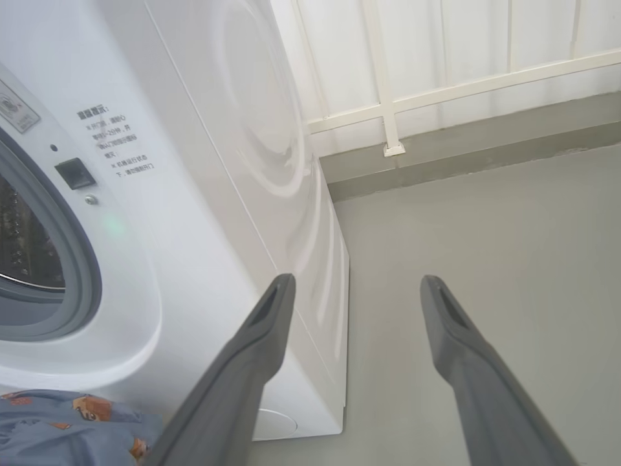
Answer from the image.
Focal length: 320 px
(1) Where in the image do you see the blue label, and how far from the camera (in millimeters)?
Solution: I don't see the blue label anywhere in the frame.
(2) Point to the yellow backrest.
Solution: I can't see the yellow backrest here.
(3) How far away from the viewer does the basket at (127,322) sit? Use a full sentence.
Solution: I don't see any basket in this image.
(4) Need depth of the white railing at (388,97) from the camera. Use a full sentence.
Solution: The distance between the lens and the white railing at (388,97) is 876 mm.
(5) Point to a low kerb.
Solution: (516,143)
